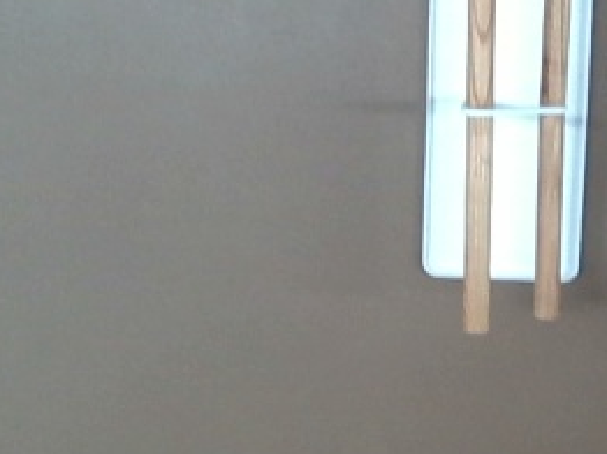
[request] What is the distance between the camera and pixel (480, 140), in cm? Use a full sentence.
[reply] Measured from the camera, pixel (480, 140) is 46 centimetres away.
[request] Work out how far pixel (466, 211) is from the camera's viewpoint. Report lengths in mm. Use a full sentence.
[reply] From the viewpoint of this photo, pixel (466, 211) is 477 millimetres away.
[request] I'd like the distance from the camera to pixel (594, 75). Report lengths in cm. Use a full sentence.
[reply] Pixel (594, 75) lies at roughly 57 centimetres from the camera.
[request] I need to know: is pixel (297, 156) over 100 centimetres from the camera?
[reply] no
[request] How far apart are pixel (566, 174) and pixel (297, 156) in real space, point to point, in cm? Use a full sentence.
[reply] Pixel (566, 174) and pixel (297, 156) sit about 18 centimetres from each other.
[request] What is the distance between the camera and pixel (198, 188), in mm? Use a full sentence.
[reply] The estimated depth of pixel (198, 188) from the camera is 637 millimetres.
